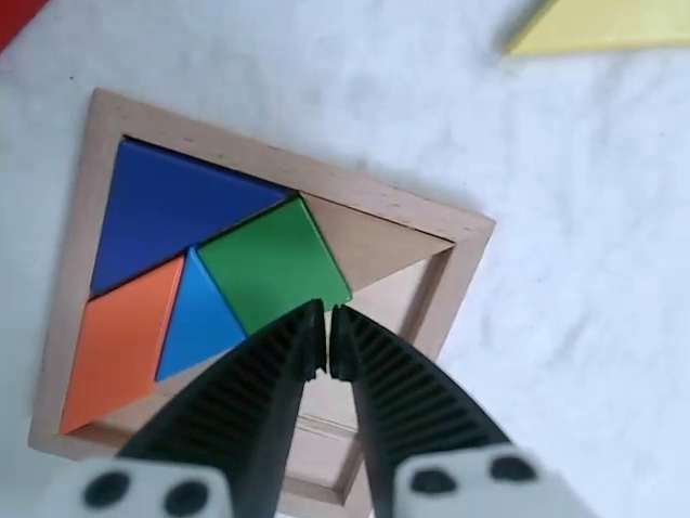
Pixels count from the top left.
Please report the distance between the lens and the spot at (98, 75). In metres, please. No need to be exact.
0.15
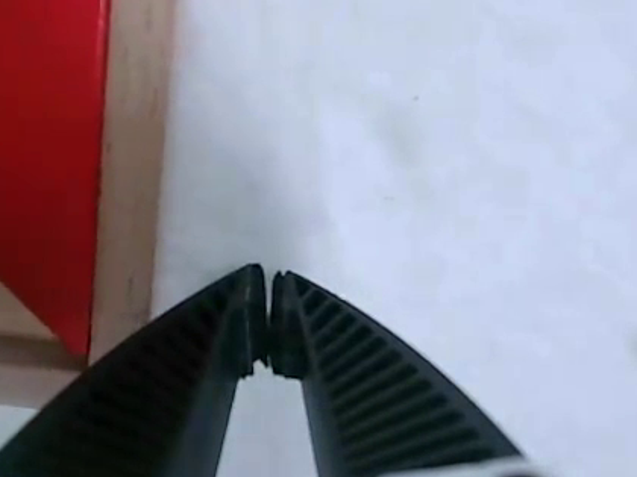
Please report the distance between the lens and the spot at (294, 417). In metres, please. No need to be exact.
0.15
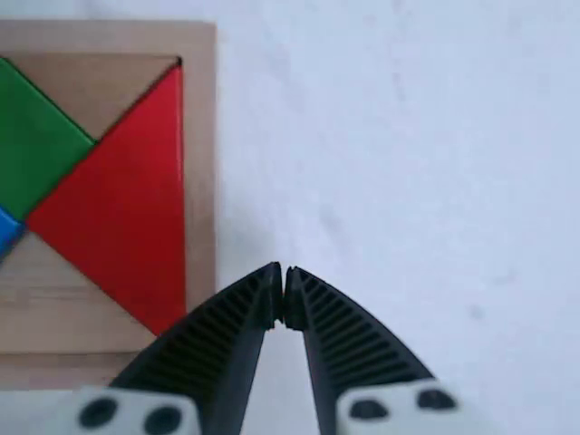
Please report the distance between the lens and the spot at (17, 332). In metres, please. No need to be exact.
0.15
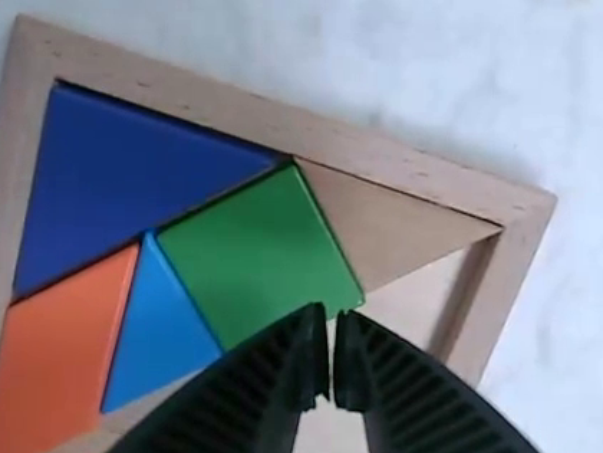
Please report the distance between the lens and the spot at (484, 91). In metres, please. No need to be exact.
0.15
